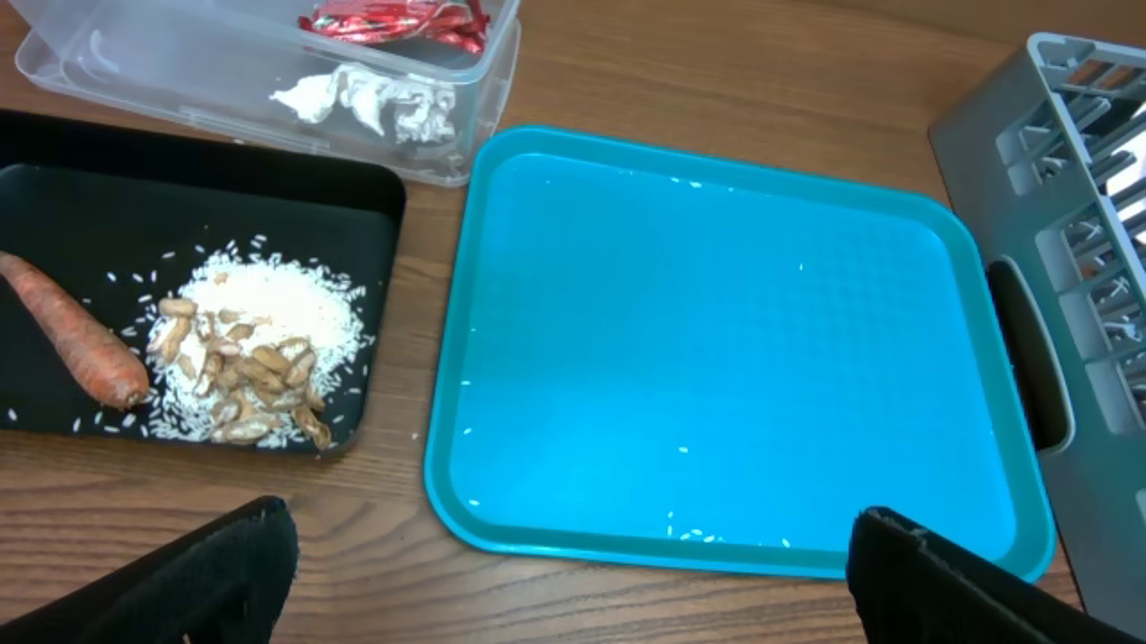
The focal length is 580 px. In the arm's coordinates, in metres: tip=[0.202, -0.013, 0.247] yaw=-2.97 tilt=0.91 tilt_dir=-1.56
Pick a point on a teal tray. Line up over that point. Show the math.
Teal tray: at (726, 367)
Going straight down, the gripper lands at: (481, 573)
Gap right in the picture ≈ 0.157 m
Gap up in the picture ≈ 0.132 m
Picture right, in the arm's axes = (cos(yaw), sin(yaw)) = (cos(-2.97), sin(-2.97)) = (-0.985, -0.171)
Picture up, in the arm's axes = (-sin(yaw), cos(yaw)) = (0.171, -0.985)
Move = gap right × picture right + gap up × picture up = 0.157 × (-0.985, -0.171) + 0.132 × (0.171, -0.985) = (-0.132, -0.157) m
Target = tip + move = (0.202, -0.013) + (-0.132, -0.157) = (0.070, -0.170) m
Distance to move = √((-0.132)² + (-0.157)²) = 0.205 m
Lined up already (within 0.02 m)? 0.205 ≥ 0.02, so no
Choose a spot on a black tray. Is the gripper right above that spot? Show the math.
Black tray: at (117, 195)
Going straight down, the gripper lands at: (481, 573)
Gap right in the picture ≈ -0.249 m
Gap up in the picture ≈ 0.219 m
Picture right, in the arm's axes = (cos(yaw), sin(yaw)) = (cos(-2.97), sin(-2.97)) = (-0.985, -0.171)
Picture up, in the arm's axes = (-sin(yaw), cos(yaw)) = (0.171, -0.985)
Move = gap right × picture right + gap up × picture up = -0.249 × (-0.985, -0.171) + 0.219 × (0.171, -0.985) = (0.283, -0.173) m
Target = tip + move = (0.202, -0.013) + (0.283, -0.173) = (0.485, -0.186) m
Distance to move = √(0.283² + (-0.173)²) = 0.332 m
Lined up (within 0.02 m)? 0.332 ≥ 0.02, so no
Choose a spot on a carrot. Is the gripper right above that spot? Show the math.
Carrot: at (110, 372)
Going straight down, the gripper lands at: (481, 573)
Gap right in the picture ≈ -0.203 m
Gap up in the picture ≈ 0.093 m
Picture right, in the arm's axes = (cos(yaw), sin(yaw)) = (cos(-2.97), sin(-2.97)) = (-0.985, -0.171)
Picture up, in the arm's axes = (-sin(yaw), cos(yaw)) = (0.171, -0.985)
Move = gap right × picture right + gap up × picture up = -0.203 × (-0.985, -0.171) + 0.093 × (0.171, -0.985) = (0.216, -0.057) m
Target = tip + move = (0.202, -0.013) + (0.216, -0.057) = (0.418, -0.070) m
Distance to move = √(0.216² + (-0.057)²) = 0.223 m
Lined up (within 0.02 m)? 0.223 ≥ 0.02, so no
